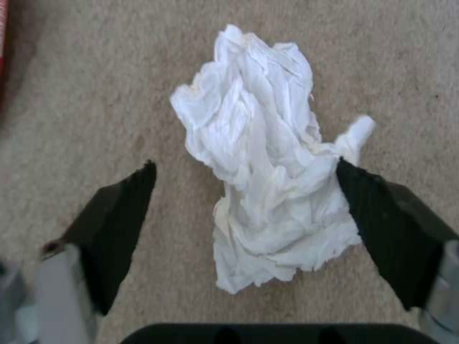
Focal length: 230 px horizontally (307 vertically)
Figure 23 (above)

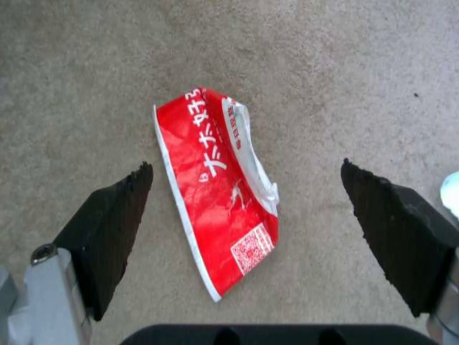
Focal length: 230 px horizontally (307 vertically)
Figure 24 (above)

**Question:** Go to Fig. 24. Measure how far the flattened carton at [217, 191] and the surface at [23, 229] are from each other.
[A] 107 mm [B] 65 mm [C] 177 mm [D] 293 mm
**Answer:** [C] 177 mm

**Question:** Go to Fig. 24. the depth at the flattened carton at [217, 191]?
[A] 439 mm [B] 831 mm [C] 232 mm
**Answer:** [C] 232 mm

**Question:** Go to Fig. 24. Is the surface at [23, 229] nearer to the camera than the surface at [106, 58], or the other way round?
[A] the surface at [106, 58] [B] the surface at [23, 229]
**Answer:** [B] the surface at [23, 229]

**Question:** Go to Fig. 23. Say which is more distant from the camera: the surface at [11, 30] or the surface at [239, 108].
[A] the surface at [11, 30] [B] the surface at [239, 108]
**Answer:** [A] the surface at [11, 30]

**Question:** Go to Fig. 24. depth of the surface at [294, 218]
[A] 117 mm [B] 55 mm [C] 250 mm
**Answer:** [C] 250 mm

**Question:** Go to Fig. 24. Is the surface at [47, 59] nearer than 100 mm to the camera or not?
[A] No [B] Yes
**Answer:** [A] No

